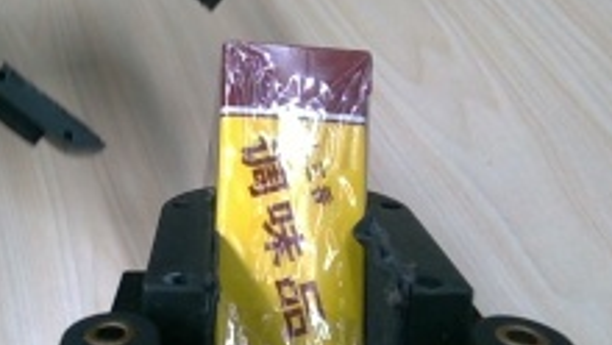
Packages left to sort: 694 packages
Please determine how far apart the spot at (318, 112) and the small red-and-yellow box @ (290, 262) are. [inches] 1.0 inches
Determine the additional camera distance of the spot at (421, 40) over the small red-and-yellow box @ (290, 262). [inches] 8.5 inches
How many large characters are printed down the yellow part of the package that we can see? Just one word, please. Three
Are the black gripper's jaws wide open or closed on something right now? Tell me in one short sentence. The jaws are closed on the box between them.
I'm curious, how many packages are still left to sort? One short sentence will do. There are 694 packages left to sort.
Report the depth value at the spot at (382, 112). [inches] 11.3 inches
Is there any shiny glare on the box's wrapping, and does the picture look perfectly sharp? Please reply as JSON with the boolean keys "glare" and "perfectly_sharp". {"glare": true, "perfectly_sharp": false}
